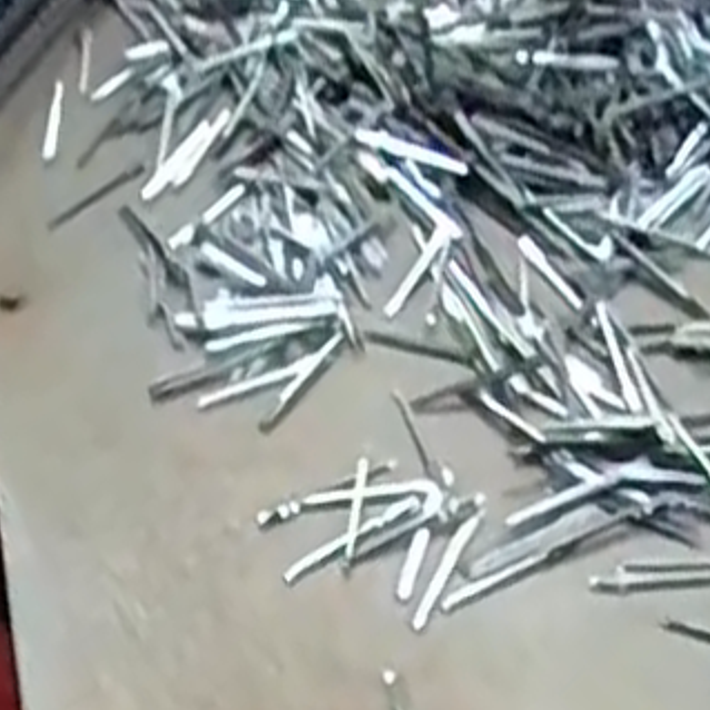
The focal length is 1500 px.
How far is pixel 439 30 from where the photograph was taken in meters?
0.842

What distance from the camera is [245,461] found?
650 mm

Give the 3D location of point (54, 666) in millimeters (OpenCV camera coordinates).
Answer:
(-113, 118, 564)

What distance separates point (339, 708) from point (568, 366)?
21.3 cm

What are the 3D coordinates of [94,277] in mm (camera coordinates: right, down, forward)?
(-126, -38, 721)

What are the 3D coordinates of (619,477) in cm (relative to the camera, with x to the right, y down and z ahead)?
(11.5, 5.3, 64.9)

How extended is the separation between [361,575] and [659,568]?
4.92 inches

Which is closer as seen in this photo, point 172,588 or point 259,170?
point 172,588

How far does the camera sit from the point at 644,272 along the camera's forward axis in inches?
29.73

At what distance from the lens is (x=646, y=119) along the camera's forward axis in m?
0.818

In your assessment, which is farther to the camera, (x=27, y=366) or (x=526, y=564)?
(x=27, y=366)

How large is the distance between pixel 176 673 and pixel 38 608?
61 mm

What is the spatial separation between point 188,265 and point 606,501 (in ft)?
0.765

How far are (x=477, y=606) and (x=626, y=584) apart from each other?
64mm

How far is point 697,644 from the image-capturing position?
1.969 feet

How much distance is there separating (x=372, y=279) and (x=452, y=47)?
17.0cm

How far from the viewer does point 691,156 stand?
811mm

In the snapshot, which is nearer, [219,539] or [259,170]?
[219,539]

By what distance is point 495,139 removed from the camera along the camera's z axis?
0.798 metres

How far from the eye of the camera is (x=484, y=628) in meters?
0.596

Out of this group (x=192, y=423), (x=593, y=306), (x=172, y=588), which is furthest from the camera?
(x=593, y=306)

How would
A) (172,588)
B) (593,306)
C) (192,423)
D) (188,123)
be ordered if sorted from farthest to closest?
(188,123) > (593,306) > (192,423) > (172,588)

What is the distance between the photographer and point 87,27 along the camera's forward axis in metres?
0.877
